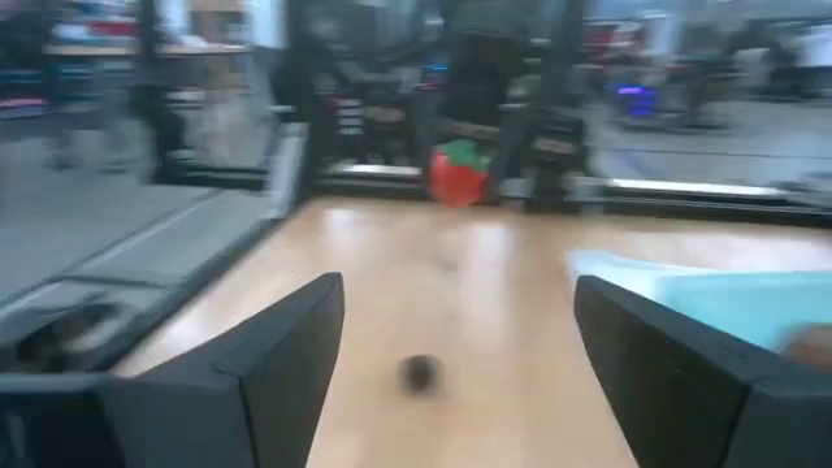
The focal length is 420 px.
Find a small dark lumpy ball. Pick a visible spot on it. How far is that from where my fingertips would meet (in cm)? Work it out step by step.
Where the fingertips would meet: pixel (455, 301), depth ≈ 10.9 cm
Small dark lumpy ball: pixel (420, 365), depth ≈ 27.5 cm
Forward = object depth − fingertip depth = 27.5 − 10.9 = 16.6 cm
Right of the fingertips ≈ -0.7 cm
Down from the fingertips ≈ 7.1 cm
Distance = √(forward² + right² + down²) = √(16.6² + (-0.7)² + 7.1²) = 18.1 cm
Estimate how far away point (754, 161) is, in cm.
382.6
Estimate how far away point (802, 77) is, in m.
4.225
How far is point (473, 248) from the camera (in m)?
0.484
